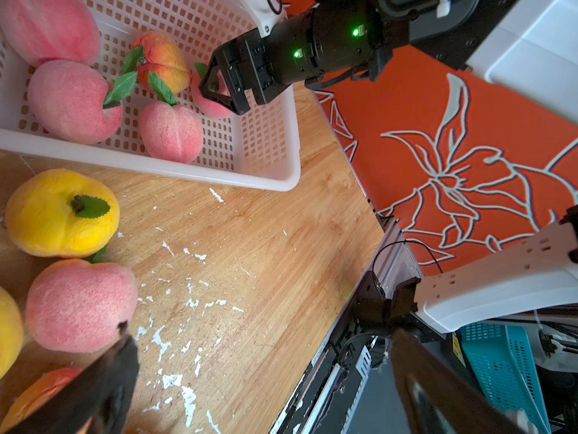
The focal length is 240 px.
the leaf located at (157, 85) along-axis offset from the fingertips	23.6 centimetres
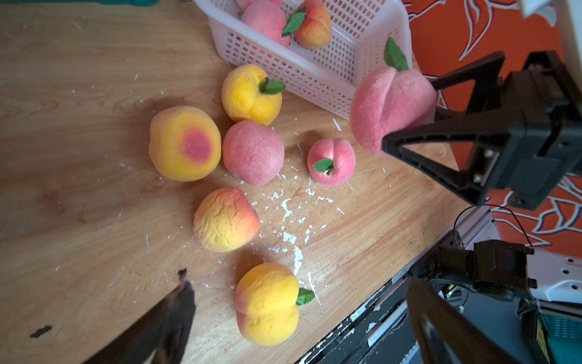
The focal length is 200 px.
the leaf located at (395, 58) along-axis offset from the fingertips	15.7 centimetres
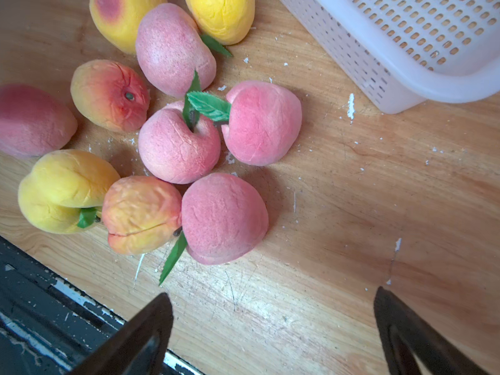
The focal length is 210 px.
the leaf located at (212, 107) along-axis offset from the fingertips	13.2 centimetres
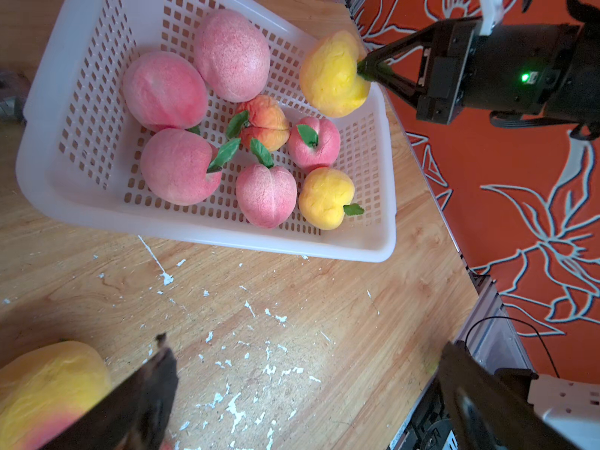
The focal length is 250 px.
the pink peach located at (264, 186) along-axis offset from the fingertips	20.0 centimetres
